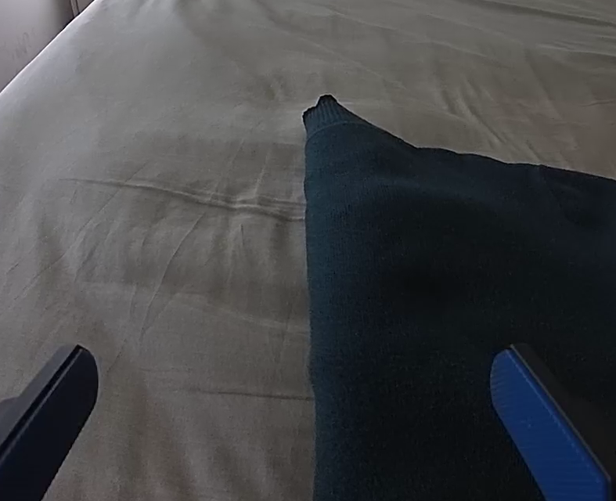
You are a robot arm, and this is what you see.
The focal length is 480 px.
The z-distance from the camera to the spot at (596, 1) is 766 millimetres.
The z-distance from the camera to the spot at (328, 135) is 307 millimetres.
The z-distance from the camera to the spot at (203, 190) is 312 millimetres.
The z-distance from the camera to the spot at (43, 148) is 339 millimetres.
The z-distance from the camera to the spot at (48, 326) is 233 millimetres.
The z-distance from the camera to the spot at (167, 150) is 339 millimetres.
